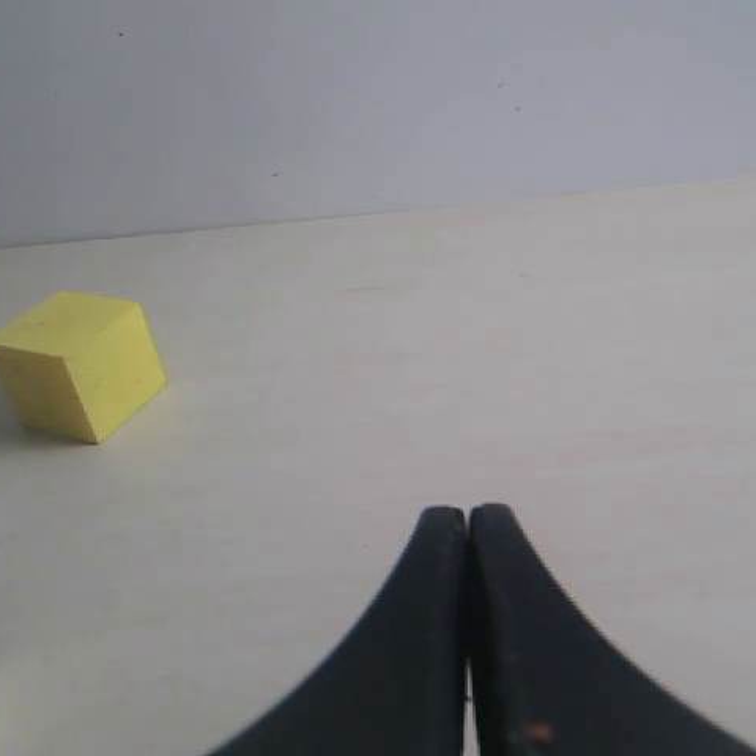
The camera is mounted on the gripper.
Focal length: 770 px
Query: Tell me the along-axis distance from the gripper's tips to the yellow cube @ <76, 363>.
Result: 28.9 centimeters along the approach axis.
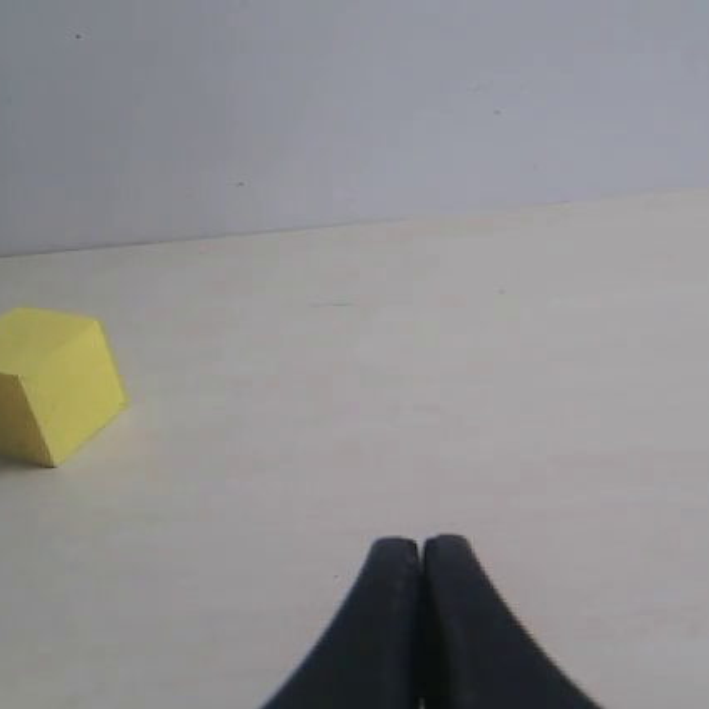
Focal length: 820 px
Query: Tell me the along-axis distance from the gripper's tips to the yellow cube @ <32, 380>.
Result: 29.4 centimeters along the approach axis.
